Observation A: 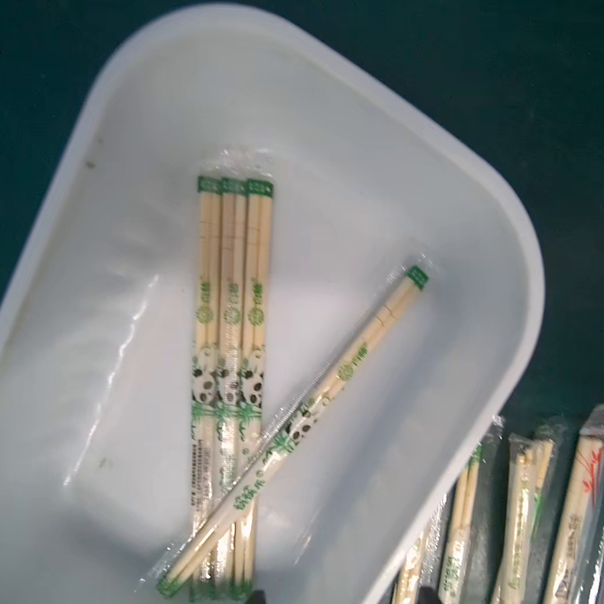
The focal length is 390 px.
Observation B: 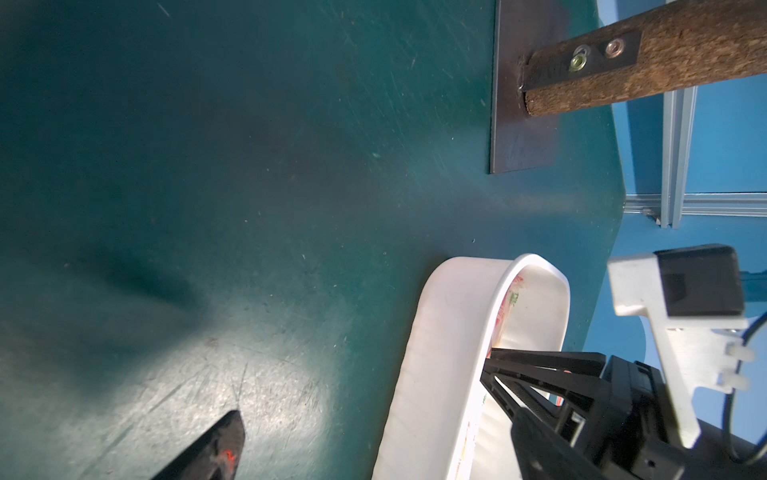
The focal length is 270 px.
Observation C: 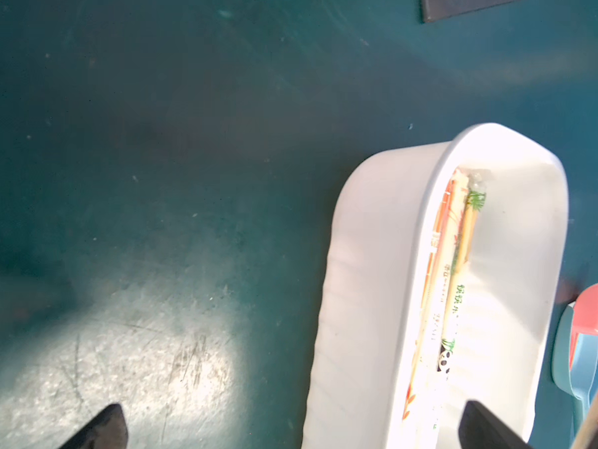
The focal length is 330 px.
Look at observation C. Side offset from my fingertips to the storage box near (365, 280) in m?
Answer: Looks like 0.031 m right.
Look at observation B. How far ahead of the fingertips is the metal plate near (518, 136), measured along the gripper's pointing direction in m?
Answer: That'd be 0.209 m.
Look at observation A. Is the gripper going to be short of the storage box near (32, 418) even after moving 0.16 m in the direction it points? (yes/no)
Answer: No.
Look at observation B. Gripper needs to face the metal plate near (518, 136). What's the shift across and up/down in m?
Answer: Jog 0.132 m right and 0.064 m up.
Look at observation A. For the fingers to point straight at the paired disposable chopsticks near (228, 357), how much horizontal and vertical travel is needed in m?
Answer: Translate 0.056 m left and 0.002 m up.
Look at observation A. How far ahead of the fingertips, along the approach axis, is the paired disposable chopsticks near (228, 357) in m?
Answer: Estimated 0.112 m.
